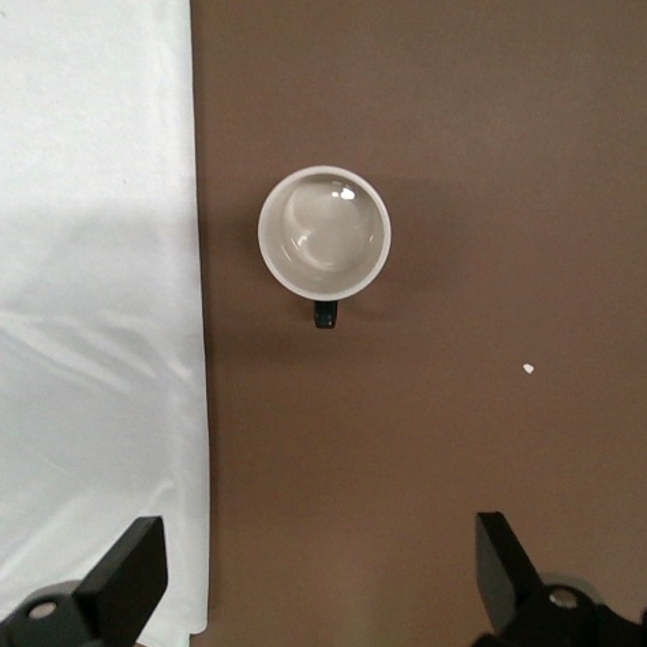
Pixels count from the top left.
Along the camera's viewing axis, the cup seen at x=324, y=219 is 45.3 cm out.
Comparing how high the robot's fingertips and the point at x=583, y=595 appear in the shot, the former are higher.
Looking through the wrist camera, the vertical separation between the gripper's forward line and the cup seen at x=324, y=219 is 12.0 cm up.
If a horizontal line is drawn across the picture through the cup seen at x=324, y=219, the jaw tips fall below it.
